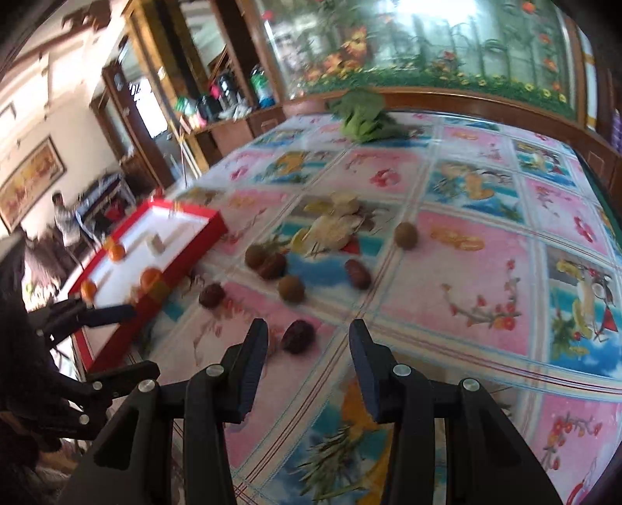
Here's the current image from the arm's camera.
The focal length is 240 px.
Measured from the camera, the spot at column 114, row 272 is 299 mm away.
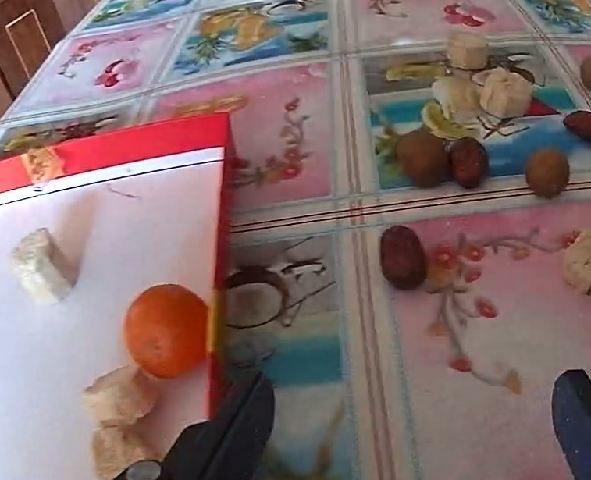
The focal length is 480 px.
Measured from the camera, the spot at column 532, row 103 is 241 mm away.
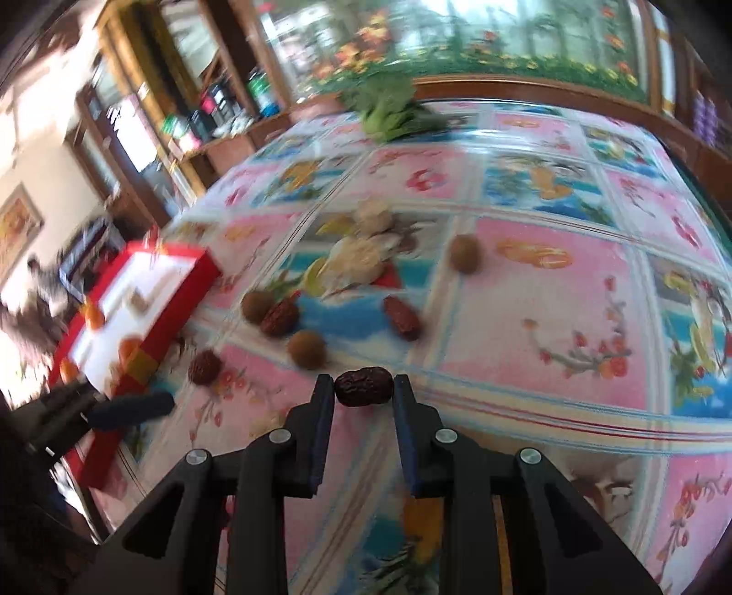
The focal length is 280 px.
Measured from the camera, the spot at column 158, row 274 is 277 mm away.
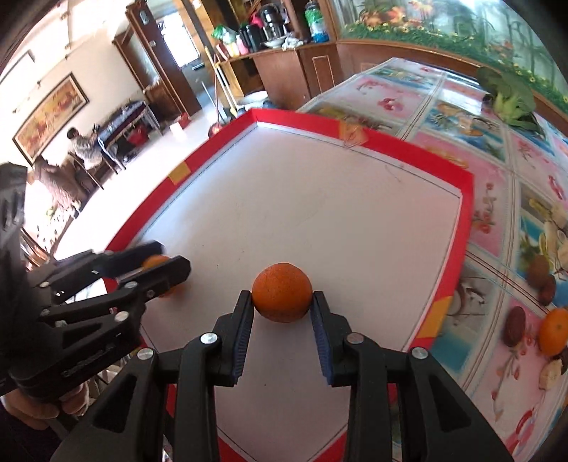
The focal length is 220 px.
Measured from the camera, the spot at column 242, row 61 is 1408 mm away.
